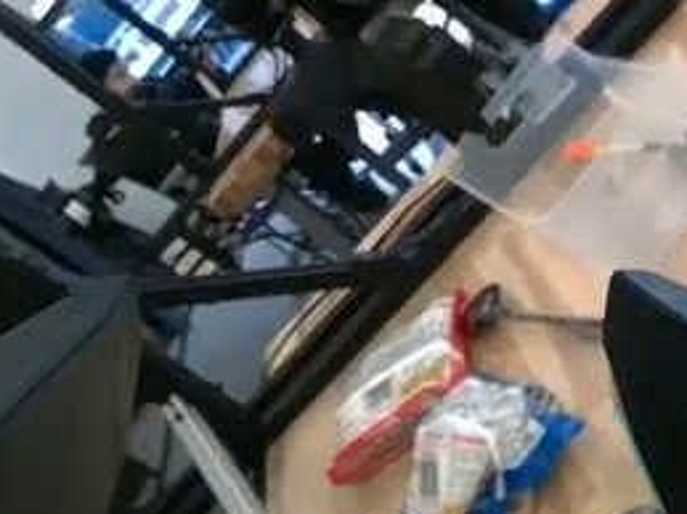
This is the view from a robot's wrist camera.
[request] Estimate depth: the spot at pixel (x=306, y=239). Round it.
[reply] roughly 202 centimeters
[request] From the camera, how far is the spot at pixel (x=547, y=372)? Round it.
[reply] roughly 56 centimeters
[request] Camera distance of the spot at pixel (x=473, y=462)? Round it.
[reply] roughly 49 centimeters
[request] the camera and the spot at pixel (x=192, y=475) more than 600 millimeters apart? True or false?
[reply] true
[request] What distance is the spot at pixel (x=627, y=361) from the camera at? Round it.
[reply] roughly 12 centimeters
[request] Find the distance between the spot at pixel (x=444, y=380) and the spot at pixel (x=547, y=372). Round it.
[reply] roughly 8 centimeters
